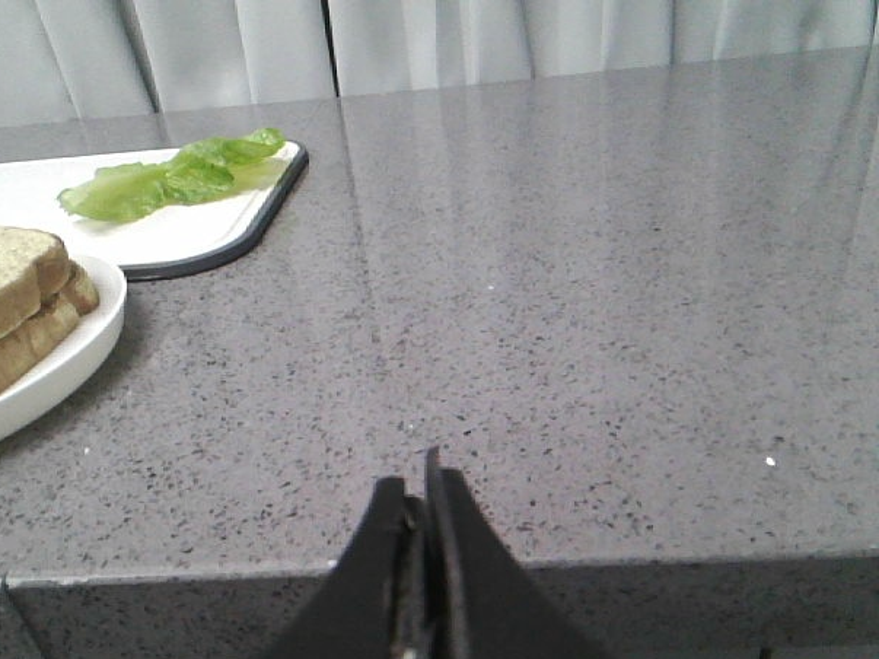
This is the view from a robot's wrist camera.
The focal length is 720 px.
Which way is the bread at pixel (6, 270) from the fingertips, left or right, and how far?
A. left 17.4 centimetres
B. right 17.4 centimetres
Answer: A
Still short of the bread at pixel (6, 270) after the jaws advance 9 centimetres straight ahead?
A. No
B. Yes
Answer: B
